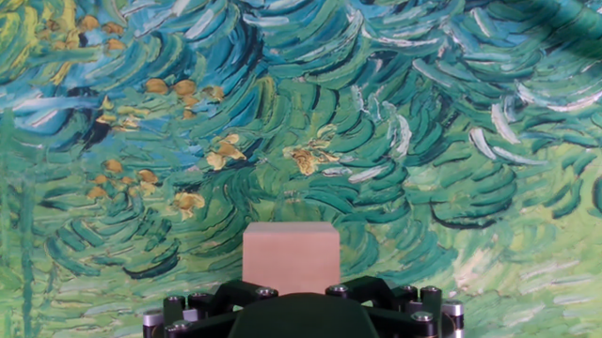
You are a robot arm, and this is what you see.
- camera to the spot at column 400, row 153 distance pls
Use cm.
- Around 32.8cm.
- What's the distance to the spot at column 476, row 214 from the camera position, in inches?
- Somewhere near 13.1in.
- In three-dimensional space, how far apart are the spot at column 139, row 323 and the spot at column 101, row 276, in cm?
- I'd say 4.5cm.
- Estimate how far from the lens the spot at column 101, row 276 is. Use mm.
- I'd say 315mm.
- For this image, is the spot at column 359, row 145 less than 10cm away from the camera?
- No
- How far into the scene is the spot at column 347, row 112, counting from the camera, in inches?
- 12.8in or so.
